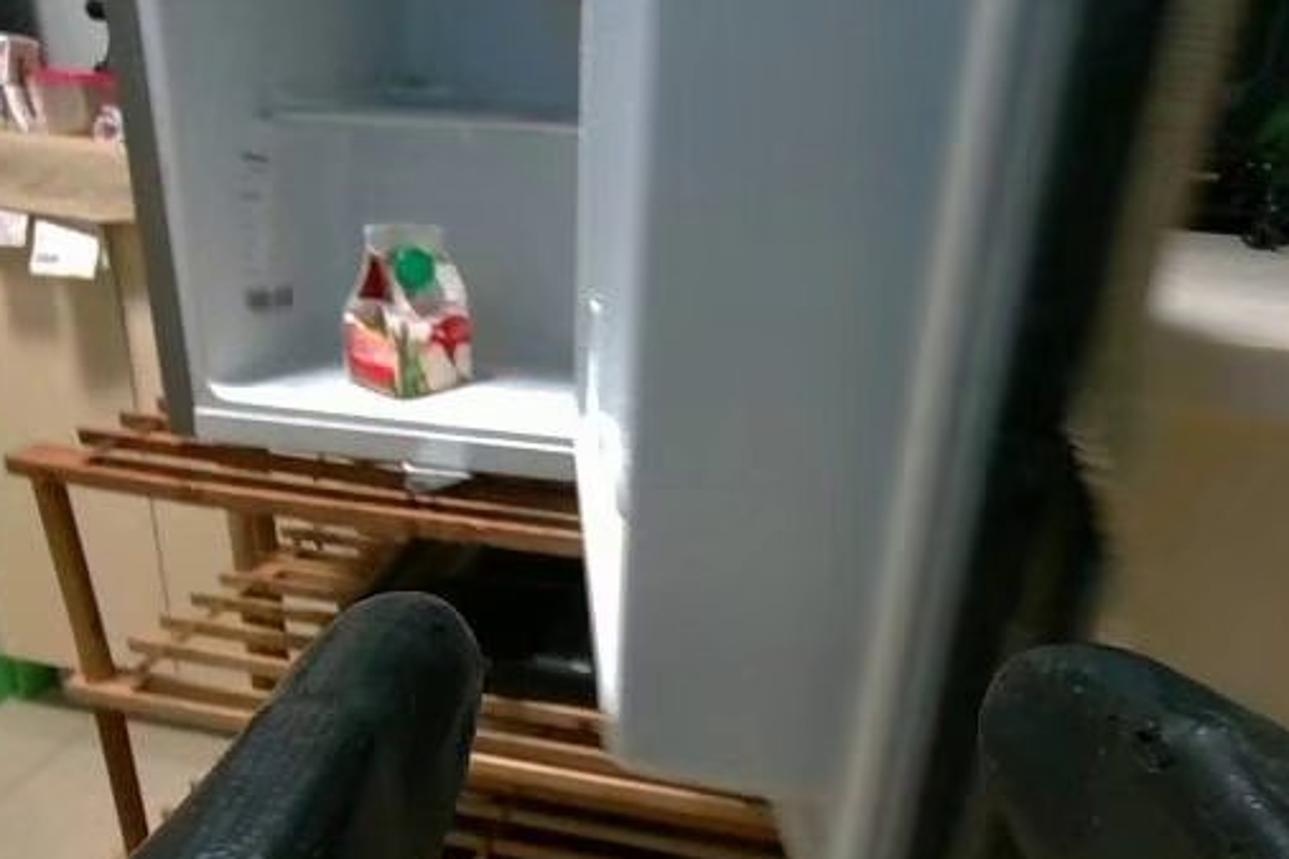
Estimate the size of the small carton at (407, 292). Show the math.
Real size ≈ 11.8 cm
Edge pixels: (407, 225), (407, 396)
Size in pixels = 396 - 225 = 171 px
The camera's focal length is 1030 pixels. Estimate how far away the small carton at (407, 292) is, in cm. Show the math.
Distance = focal length * real size / size in pixels = 1030 * 11.8 / 171 = 71.1 cm
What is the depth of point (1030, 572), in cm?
19.1
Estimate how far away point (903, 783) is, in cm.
22.0
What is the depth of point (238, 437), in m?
0.71
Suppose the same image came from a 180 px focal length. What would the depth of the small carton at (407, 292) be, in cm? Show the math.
Distance = focal length * real size / size in pixels = 180 * 11.8 / 171 = 12.4 cm
